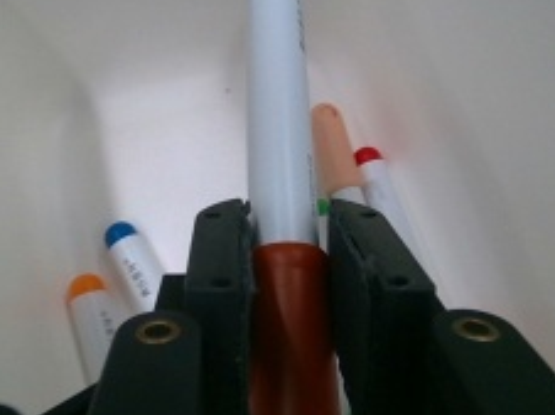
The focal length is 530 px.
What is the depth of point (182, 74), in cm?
26.3
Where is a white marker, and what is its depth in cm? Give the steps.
Location: (136, 261)
Edges: (119, 274), (156, 255)
Span in the image = √((156 - 119)² + (274 - 255)²) = 42 px
True span ≈ 1.7 cm
Distance from the camera = focal length · true span / span in the image = 530 · 1.7 / 42 = 21.5 cm
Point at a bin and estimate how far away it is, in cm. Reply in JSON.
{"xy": [20, 94], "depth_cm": 22.2}
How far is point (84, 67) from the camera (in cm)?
24.1
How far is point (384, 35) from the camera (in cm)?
22.9
